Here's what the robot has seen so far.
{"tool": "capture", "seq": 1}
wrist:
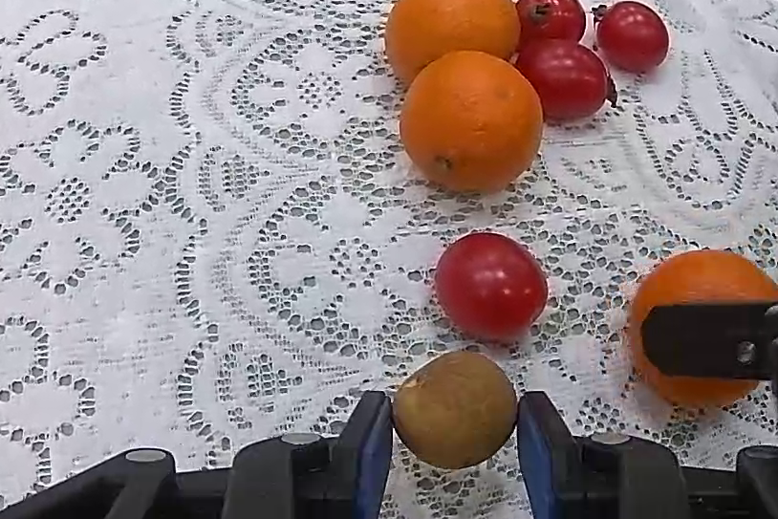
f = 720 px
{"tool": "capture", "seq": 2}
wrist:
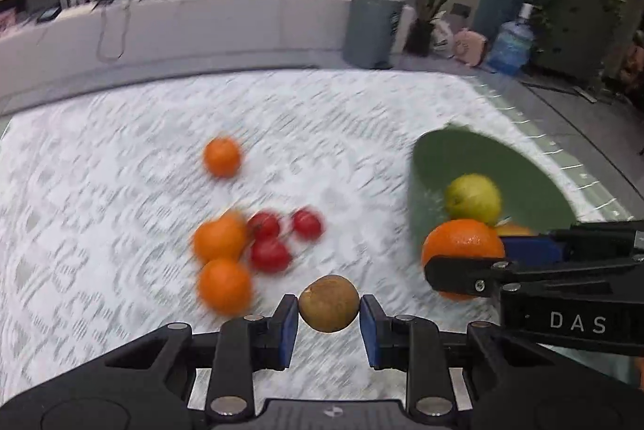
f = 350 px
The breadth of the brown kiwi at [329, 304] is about 26mm.
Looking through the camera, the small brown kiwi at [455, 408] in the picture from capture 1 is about 143mm away.
